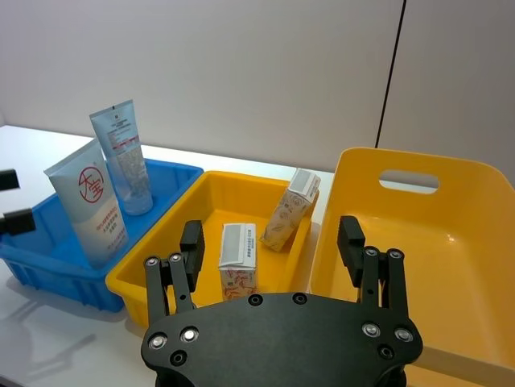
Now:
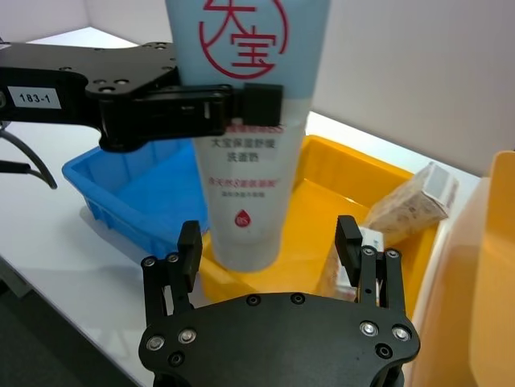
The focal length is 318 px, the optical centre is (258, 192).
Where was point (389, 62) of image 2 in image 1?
[261, 104]
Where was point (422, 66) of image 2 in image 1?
[284, 103]
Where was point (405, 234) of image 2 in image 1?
[290, 227]
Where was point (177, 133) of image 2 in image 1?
moved
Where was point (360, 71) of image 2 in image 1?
[243, 115]
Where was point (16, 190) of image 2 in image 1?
out of view
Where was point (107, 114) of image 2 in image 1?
moved
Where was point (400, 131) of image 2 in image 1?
[288, 156]
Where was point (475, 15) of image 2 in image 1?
[304, 62]
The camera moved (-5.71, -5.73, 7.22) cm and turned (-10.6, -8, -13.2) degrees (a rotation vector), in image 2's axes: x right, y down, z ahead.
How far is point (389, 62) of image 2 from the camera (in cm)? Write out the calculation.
In image 1: (261, 104)
Lens distortion: small
With the camera's turn undone = (261, 104) rotated by (10.6, 8, 13.2) degrees = (336, 44)
Shift in x = 336 − 389 = -53 px
Pixels from centre = 336 − 258 = 78 px
Depth = (focal length × move right − pixels from centre × move ahead) / shift = (318 × (-5.71) − 78 × 7.22) / (-53) = (-1815.78 − 563.16) / (-53) = -2378.94 / (-53) = 44.9 cm
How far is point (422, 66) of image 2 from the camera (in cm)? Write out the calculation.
In image 1: (284, 103)
Lens distortion: small
With the camera's turn undone = (284, 103) rotated by (10.6, 8, 13.2) degrees = (362, 47)
Shift in x = 362 − 422 = -60 px
Pixels from centre = 362 − 258 = 104 px
Depth = (focal length × move right − pixels from centre × move ahead) / shift = (318 × (-5.71) − 104 × 7.22) / (-60) = (-1815.78 − 750.88) / (-60) = -2566.66 / (-60) = 42.8 cm
